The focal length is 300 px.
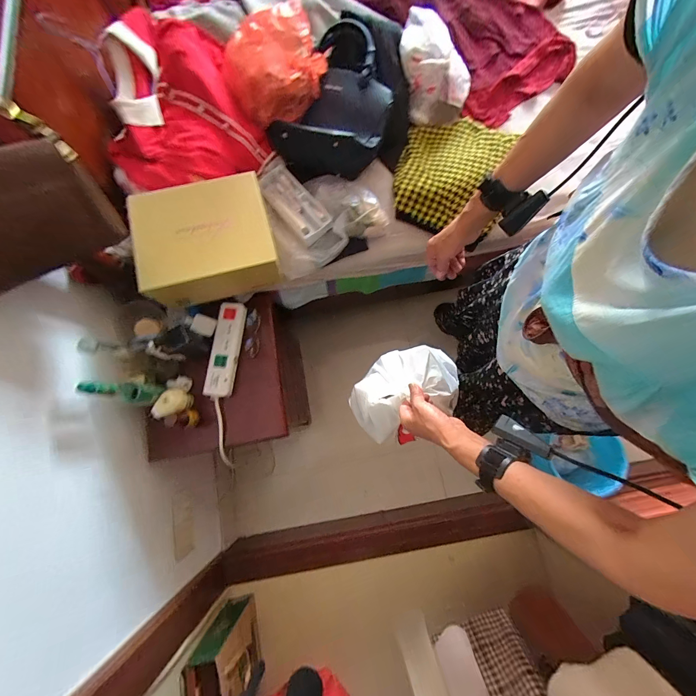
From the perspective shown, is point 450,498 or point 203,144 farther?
point 450,498

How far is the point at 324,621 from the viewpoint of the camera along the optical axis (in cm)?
105.0

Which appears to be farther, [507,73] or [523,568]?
[523,568]

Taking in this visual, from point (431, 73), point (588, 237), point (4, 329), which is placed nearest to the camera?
point (588, 237)

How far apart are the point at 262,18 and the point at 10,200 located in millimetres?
711

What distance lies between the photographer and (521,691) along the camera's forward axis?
1.691ft

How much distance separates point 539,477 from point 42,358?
0.828 metres

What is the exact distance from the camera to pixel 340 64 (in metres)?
0.782

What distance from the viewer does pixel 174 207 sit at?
70.1 cm

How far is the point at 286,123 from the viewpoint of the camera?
783 millimetres

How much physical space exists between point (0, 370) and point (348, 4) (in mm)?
1147

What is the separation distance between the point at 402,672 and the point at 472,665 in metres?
0.631

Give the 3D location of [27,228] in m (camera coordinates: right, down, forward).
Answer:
(-0.507, -0.189, 0.476)

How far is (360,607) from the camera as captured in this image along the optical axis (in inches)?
43.15

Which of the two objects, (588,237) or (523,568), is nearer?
(588,237)

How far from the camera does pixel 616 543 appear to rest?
9.85 inches

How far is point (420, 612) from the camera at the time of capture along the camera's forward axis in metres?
1.084

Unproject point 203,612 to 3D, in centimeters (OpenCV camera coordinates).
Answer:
(-39.4, 72.1, 82.0)

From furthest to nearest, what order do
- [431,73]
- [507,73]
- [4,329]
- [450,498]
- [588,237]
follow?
[450,498]
[507,73]
[431,73]
[4,329]
[588,237]

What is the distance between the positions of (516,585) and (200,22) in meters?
2.079

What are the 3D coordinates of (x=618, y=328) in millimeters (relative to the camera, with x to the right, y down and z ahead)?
(189, -13, 210)

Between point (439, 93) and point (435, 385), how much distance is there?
0.805 meters

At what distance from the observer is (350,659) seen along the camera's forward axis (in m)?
0.976
